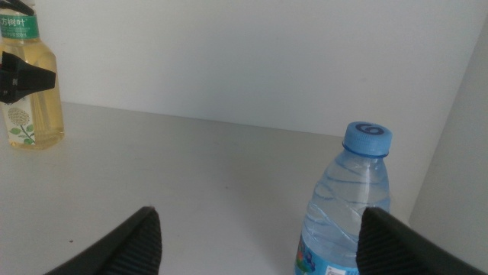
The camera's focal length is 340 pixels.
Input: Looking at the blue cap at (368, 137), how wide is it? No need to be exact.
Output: 1 in
